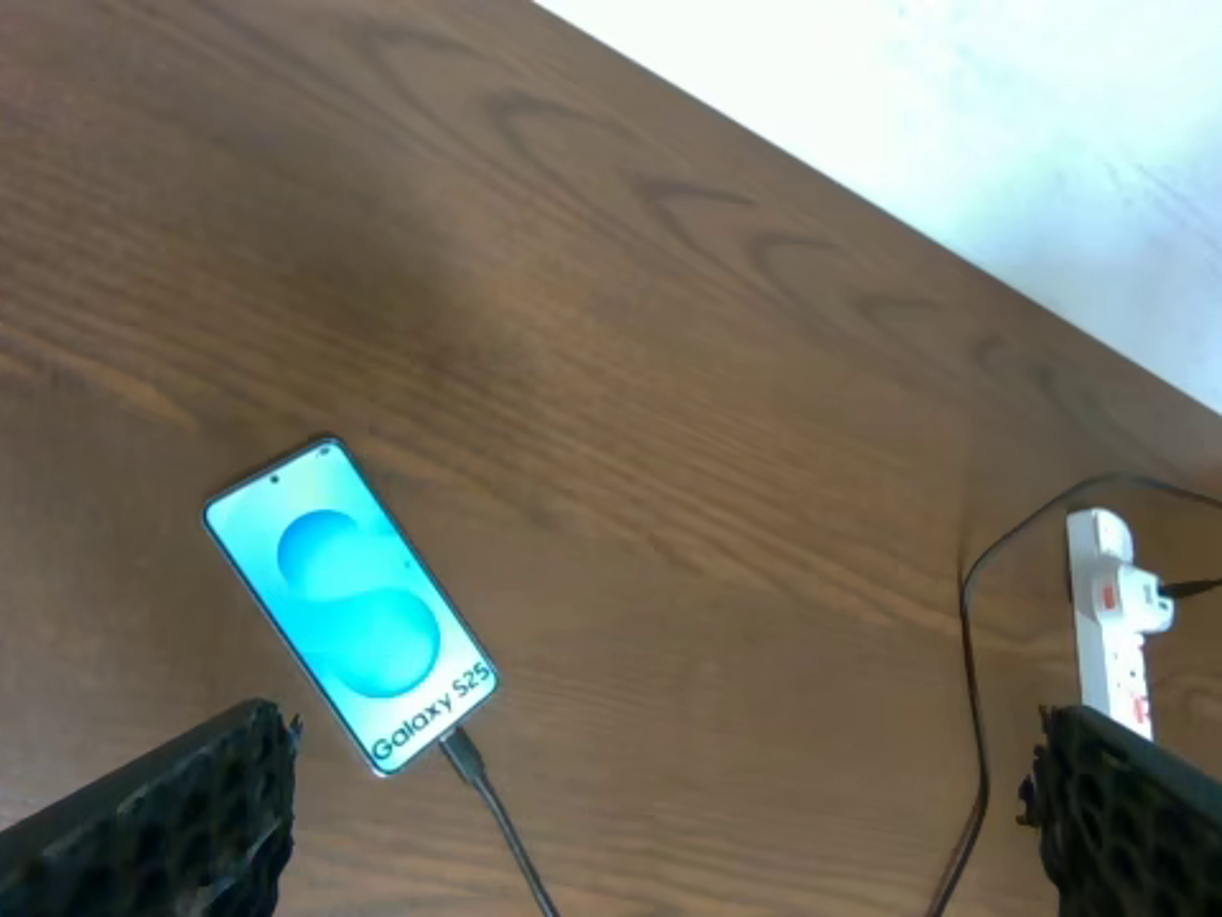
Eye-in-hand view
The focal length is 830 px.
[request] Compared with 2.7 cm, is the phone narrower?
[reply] no
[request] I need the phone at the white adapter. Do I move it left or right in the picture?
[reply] right
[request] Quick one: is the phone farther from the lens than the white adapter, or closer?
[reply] closer
